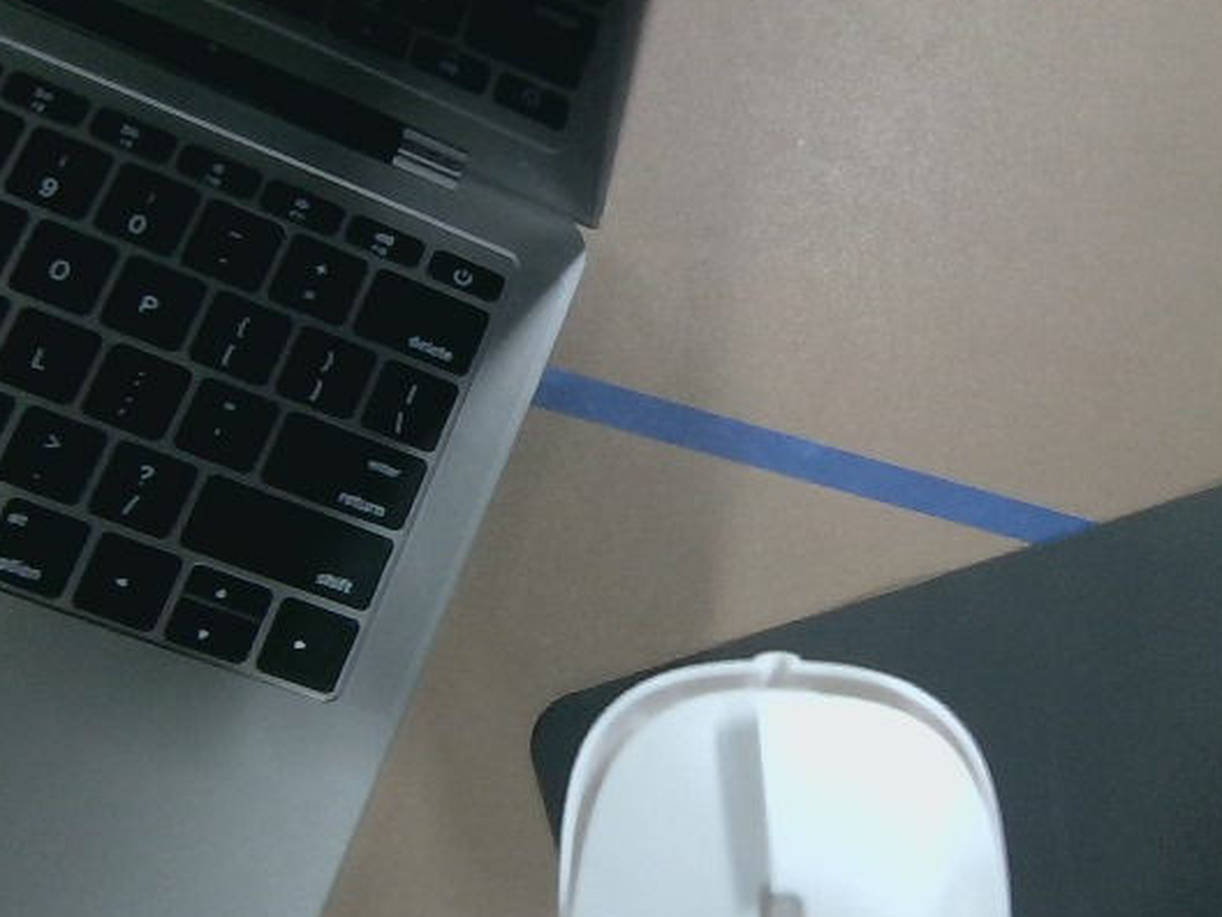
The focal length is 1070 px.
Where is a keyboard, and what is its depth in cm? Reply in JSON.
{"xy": [214, 350], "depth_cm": 23.2}
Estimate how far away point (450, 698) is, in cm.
24.1
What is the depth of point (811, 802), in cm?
14.6
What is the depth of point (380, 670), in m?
0.23
